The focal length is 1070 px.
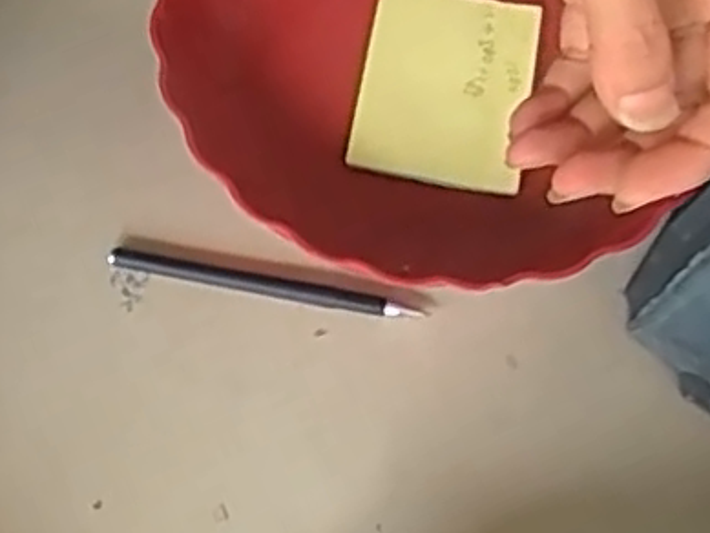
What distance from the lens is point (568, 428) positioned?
0.452 metres

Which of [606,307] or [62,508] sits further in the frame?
[606,307]

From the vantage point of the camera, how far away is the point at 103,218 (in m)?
0.466

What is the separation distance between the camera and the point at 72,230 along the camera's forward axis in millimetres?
463

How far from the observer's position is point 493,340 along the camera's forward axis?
462mm

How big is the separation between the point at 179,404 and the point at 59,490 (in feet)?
0.196

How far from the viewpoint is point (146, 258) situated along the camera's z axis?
456mm

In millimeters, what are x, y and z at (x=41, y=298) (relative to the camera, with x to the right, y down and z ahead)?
(-135, 14, 450)

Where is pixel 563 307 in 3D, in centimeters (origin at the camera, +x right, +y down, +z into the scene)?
(8.8, 1.7, 46.9)

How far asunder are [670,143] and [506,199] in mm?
195

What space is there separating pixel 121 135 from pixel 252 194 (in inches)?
3.47

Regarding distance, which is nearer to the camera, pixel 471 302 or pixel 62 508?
pixel 62 508

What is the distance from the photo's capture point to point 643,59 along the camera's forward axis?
10.95 inches

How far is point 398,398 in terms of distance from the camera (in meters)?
0.453

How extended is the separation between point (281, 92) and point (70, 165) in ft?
0.339

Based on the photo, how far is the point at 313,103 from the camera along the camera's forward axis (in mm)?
496

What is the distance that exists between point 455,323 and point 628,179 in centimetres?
18.4

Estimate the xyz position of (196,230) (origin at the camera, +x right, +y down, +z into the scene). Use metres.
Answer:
(-0.069, -0.015, 0.462)

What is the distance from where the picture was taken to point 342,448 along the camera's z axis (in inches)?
17.30

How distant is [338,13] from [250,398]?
0.197 m
